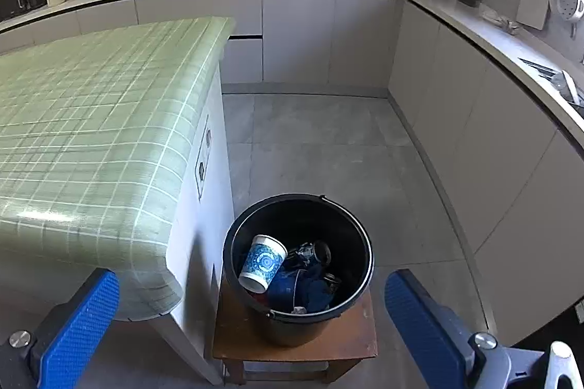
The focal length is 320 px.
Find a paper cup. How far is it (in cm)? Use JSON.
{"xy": [261, 262], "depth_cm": 51.7}
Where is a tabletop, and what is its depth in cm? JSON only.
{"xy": [66, 112], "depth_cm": 43.0}
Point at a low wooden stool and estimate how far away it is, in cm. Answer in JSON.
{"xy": [350, 339], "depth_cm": 58.6}
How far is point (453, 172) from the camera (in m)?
1.218
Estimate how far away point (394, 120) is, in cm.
182.8
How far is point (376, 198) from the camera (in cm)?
139.1
